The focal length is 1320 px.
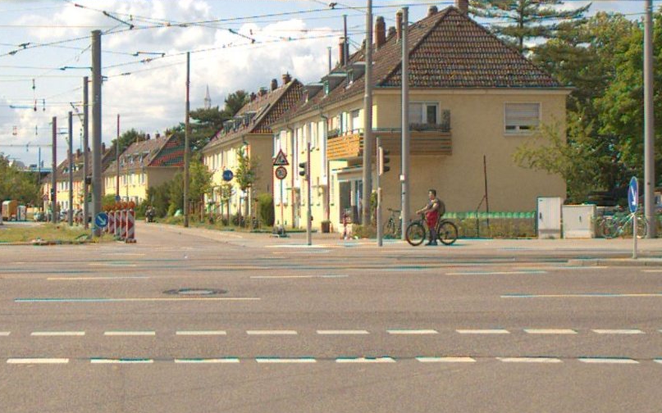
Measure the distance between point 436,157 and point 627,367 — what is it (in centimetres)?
4914

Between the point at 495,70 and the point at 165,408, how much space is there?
176 ft

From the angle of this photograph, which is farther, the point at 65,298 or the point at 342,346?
the point at 65,298

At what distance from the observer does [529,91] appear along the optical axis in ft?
200

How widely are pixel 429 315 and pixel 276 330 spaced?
214cm

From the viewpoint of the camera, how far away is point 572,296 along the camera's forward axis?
1655cm

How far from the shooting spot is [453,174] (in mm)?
60250

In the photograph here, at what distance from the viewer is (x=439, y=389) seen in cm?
998

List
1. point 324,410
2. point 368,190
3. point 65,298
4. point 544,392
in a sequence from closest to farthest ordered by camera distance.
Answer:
1. point 324,410
2. point 544,392
3. point 65,298
4. point 368,190

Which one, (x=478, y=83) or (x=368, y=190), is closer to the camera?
(x=368, y=190)

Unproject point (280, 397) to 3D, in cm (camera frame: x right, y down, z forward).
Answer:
(-36, 129, 947)

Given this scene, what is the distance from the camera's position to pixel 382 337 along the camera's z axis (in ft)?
42.2

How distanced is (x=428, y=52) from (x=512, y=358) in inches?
1990

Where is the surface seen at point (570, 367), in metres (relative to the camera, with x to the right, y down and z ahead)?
(1.98, 1.28, 11.21)

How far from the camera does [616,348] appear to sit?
40.5ft

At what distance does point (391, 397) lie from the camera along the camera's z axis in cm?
953

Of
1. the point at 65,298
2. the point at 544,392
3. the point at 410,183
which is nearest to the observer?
the point at 544,392

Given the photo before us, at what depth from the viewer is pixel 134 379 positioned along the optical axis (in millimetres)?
10181

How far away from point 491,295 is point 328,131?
5338cm

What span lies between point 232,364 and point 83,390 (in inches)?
67.6

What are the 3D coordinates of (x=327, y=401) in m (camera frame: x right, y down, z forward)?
(-0.03, 1.31, 9.38)

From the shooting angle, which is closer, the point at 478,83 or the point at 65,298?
the point at 65,298

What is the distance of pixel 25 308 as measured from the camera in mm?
15076
